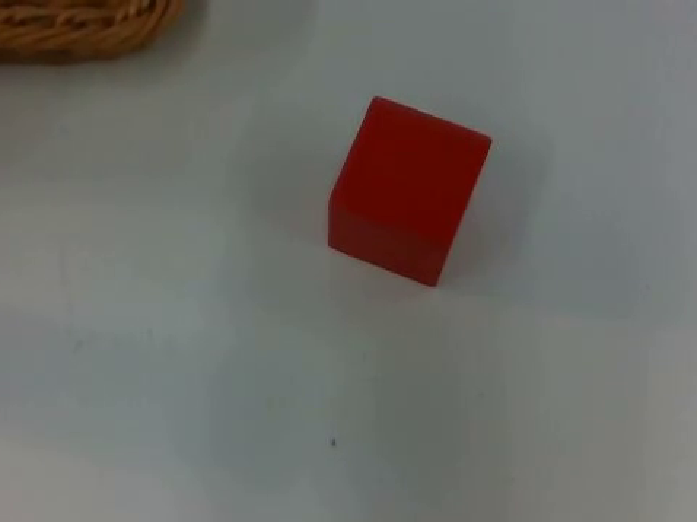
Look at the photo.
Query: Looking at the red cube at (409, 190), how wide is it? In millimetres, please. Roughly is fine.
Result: 48
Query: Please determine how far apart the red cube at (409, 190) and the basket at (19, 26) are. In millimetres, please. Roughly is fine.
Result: 158
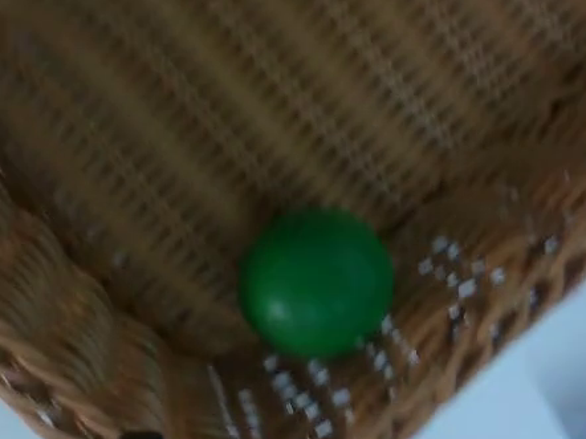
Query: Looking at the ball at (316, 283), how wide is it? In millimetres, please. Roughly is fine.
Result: 41
